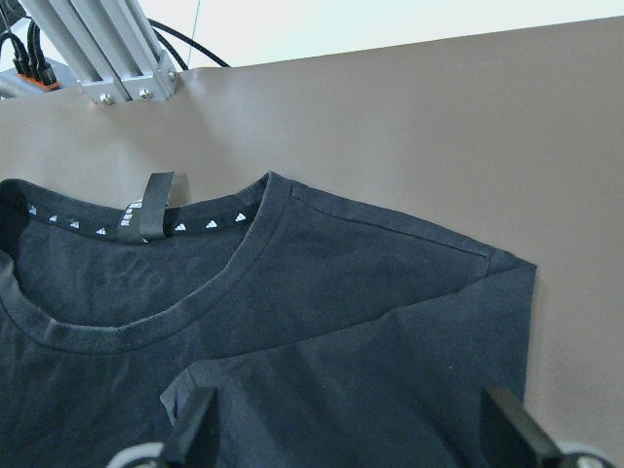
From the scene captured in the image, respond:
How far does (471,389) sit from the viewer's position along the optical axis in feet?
0.701

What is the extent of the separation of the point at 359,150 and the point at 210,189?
10.9 cm

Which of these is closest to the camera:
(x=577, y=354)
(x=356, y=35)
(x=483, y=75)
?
(x=577, y=354)

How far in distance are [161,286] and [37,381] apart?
8.5 centimetres

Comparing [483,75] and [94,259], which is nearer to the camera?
[94,259]

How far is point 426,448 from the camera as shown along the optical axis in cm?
20.2

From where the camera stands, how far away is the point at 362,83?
1.158 ft

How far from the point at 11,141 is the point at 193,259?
0.730 feet

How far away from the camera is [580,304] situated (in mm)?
229

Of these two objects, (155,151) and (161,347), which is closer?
(161,347)

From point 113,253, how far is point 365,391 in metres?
0.186

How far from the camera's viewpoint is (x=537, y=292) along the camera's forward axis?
0.776 ft

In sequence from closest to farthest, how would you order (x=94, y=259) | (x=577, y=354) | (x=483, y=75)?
(x=577, y=354) < (x=94, y=259) < (x=483, y=75)

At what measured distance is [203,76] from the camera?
0.385m

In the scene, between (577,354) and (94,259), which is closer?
(577,354)

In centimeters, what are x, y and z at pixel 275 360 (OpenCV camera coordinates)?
(-2.0, 6.7, 23.7)

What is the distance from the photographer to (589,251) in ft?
0.802

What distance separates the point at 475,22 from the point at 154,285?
392 millimetres

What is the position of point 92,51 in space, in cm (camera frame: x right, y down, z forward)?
(-16.8, -13.8, 34.2)

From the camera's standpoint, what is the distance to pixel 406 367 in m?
0.225

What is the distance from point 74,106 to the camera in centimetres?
38.6

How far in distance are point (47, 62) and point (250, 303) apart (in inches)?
15.99

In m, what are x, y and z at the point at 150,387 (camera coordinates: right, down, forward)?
(-0.088, 0.084, 0.245)
